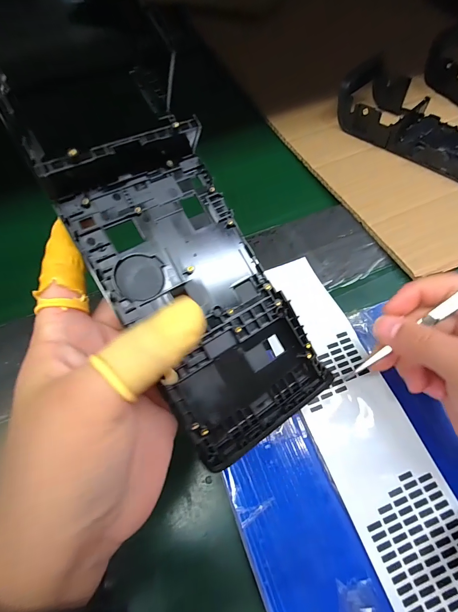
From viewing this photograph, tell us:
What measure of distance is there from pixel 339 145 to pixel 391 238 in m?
0.139

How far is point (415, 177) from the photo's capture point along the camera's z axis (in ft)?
1.055

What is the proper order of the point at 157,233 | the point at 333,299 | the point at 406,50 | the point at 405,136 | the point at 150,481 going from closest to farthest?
the point at 150,481 < the point at 157,233 < the point at 333,299 < the point at 405,136 < the point at 406,50

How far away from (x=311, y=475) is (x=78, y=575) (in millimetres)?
141

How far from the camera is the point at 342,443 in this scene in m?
0.209

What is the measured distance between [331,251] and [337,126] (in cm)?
18.4

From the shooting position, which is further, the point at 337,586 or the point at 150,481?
the point at 337,586

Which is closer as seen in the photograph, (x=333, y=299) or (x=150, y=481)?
(x=150, y=481)

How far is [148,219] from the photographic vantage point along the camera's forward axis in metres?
0.152

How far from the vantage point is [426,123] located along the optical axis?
0.358 m

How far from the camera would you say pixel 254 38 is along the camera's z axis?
567 mm

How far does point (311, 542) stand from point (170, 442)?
118 mm

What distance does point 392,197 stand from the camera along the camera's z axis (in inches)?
12.10

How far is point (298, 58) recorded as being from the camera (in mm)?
584

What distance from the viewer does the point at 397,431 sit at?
0.210 m

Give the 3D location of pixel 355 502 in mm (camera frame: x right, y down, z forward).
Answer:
(78, 120, 193)

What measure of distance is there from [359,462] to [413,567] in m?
0.057

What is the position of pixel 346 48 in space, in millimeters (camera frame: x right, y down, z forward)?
(207, -453, 557)

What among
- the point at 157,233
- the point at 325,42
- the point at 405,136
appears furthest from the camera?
the point at 325,42

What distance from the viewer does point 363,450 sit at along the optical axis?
0.679ft

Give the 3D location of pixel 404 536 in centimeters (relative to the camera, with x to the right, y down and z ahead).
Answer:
(10.3, 13.5, 18.5)

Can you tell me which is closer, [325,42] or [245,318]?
[245,318]

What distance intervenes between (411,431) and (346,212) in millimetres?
202
